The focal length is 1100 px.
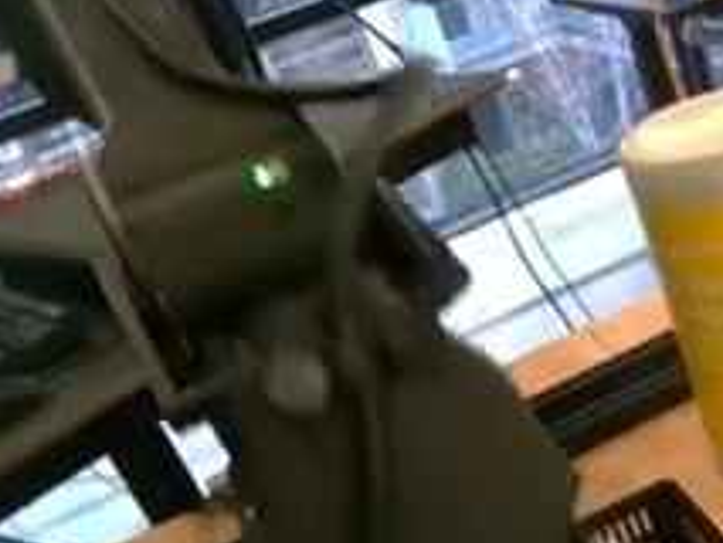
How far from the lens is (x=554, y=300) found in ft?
9.873

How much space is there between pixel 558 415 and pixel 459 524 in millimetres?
556

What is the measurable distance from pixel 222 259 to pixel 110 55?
0.095 meters

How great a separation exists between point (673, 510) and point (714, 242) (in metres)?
0.145

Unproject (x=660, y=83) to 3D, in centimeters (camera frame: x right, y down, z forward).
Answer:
(68.9, -44.1, 252.9)

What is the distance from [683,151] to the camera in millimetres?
559

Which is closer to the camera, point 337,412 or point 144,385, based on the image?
point 337,412

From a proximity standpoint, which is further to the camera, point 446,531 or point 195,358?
point 195,358

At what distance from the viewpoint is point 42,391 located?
3.460ft

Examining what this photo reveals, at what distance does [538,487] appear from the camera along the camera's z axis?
0.766 feet

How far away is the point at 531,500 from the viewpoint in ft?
0.762

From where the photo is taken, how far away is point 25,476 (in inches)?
38.44

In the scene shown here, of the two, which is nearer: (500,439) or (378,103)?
(500,439)

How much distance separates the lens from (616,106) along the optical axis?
148.57 inches

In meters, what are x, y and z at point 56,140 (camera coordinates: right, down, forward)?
(-0.875, -0.376, 3.705)

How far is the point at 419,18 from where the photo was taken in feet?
12.194

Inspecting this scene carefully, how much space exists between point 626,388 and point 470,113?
1.740 ft

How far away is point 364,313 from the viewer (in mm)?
248

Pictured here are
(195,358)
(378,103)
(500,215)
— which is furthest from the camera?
(500,215)

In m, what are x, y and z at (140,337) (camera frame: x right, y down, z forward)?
(-0.054, 0.018, 0.304)

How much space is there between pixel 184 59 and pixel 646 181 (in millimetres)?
289

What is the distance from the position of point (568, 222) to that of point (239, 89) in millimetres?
3291

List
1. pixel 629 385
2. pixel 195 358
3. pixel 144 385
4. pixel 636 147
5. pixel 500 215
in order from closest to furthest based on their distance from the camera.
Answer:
1. pixel 195 358
2. pixel 636 147
3. pixel 629 385
4. pixel 144 385
5. pixel 500 215
